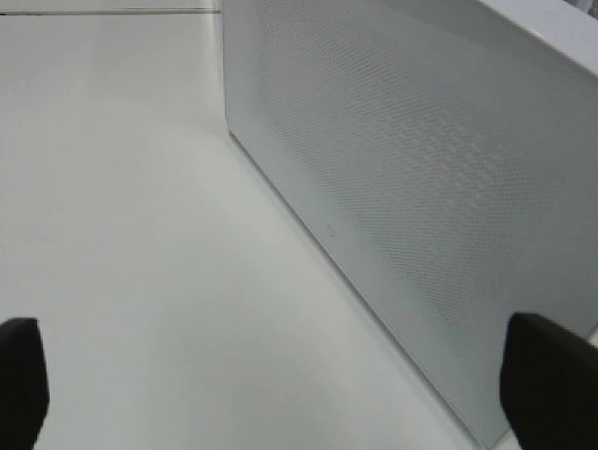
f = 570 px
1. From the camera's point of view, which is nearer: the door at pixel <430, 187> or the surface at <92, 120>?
the door at pixel <430, 187>
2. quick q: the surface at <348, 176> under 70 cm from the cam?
yes
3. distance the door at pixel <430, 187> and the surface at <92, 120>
~36.6 cm
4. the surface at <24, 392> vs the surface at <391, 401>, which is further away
the surface at <391, 401>
